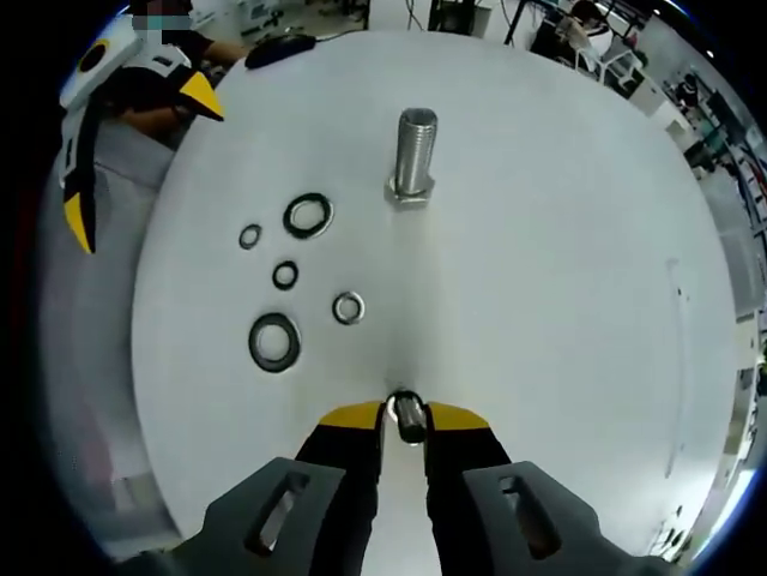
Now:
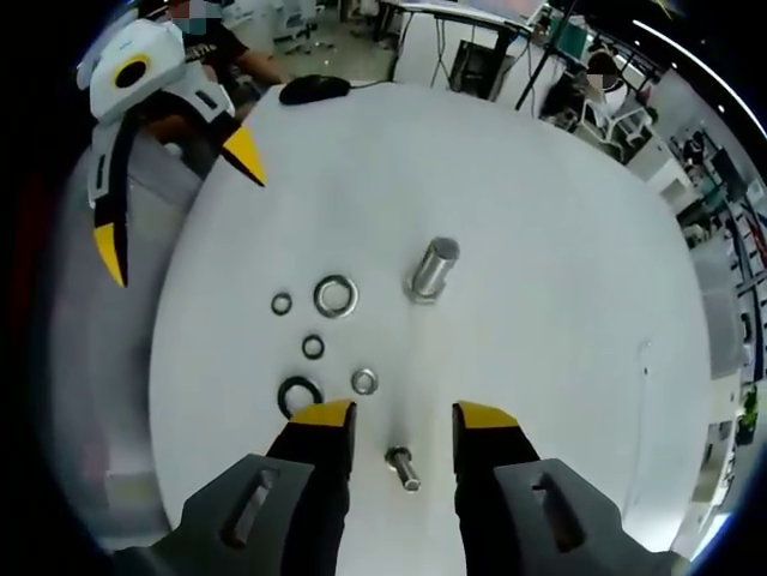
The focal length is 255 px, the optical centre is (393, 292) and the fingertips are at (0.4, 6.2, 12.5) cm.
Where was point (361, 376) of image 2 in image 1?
[344, 300]
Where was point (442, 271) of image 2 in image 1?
[423, 149]
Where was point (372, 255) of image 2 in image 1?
[347, 168]
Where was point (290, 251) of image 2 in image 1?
[259, 183]
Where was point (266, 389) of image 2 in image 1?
[237, 336]
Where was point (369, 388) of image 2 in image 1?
[354, 315]
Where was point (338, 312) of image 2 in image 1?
[312, 231]
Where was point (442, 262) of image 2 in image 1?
[419, 131]
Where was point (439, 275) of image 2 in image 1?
[420, 157]
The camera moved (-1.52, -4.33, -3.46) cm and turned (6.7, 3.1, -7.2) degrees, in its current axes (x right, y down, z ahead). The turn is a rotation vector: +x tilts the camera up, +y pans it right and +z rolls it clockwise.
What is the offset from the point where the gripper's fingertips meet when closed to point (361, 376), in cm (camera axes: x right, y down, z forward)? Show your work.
Same point in image 1: (344, 300)
Lens distortion: small
Corrected for the turn = (344, 300) rotated by (-6.7, -3.1, 7.2) degrees = (326, 323)
Shift in y = 323 - 376 = -53 px
Pixels from centre = 323 - 292 = 31 px
Depth = (focal length * move down - pixels from centre * move ahead) / shift = (255 * (-4.33) - 31 * (-3.46)) / (-53) = (-1104.15 - (-107.26)) / (-53) = -996.89 / (-53) = 18.8 cm
Right of the camera: about -2.4 cm
Down from the camera: about 6.4 cm
Offset = (right, down, depth) - fingertips = (-2.4, 6.4, 18.8) - (0.4, 6.2, 12.5) = (-2.8, 0.2, 6.3) cm
Between the fingers? no
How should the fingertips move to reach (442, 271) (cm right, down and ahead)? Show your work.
Same point in image 1: (423, 149)
Lens distortion: too large to triangulate
Depth: about 15.8 cm
Right of the camera = (x - centre x) * depth / focal length = (442 - 393) * 15.8 / 255 = 3.0 cm
Down from the camera = (y - centre y) * depth / focal length = (271 - 292) * 15.8 / 255 = -1.3 cm
Offset = (right, down, depth) - fingertips = (3.0, -1.3, 15.8) - (0.4, 6.2, 12.5) = (2.6, -7.5, 3.3) cm
Between the fingers? no
